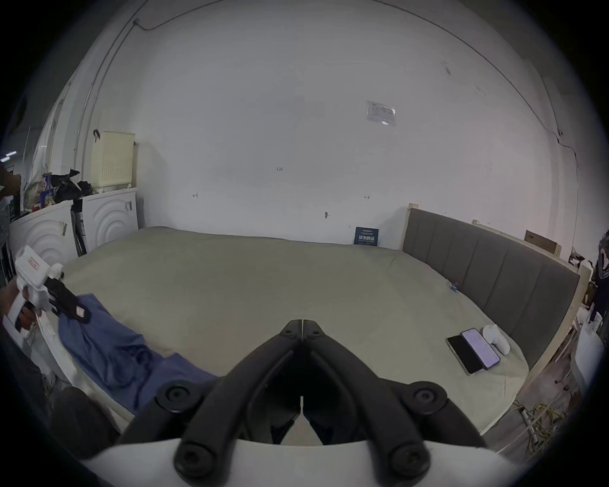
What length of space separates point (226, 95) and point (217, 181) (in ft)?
2.225

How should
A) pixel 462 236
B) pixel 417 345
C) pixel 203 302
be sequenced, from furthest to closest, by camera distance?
pixel 462 236
pixel 203 302
pixel 417 345

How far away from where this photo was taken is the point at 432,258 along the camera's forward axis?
0.799m

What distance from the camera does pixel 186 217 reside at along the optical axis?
47.44 inches

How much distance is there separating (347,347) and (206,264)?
65.4 cm

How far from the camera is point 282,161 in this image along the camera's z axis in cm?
110.4

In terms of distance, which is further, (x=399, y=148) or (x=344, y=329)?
(x=399, y=148)

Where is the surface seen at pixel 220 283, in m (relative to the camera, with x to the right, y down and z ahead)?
(-0.301, 0.142, 0.592)

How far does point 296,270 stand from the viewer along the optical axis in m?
0.761

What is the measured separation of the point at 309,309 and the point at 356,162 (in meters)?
1.007

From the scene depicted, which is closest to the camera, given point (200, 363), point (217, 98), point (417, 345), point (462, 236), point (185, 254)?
point (200, 363)

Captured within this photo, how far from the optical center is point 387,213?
46.93 inches

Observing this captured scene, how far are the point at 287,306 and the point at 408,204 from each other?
114.1 cm

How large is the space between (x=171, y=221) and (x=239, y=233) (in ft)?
2.108

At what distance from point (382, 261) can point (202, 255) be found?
938 mm

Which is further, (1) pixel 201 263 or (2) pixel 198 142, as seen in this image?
(2) pixel 198 142

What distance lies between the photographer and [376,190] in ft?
3.773

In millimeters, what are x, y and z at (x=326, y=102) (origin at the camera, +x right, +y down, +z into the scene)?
(150, -967, 978)

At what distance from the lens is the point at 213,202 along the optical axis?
1177 millimetres

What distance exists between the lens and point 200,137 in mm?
1036

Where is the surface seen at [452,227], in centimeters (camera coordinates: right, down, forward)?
(71.2, -8.0, 67.6)

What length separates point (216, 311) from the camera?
1.475ft

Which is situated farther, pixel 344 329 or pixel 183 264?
pixel 183 264
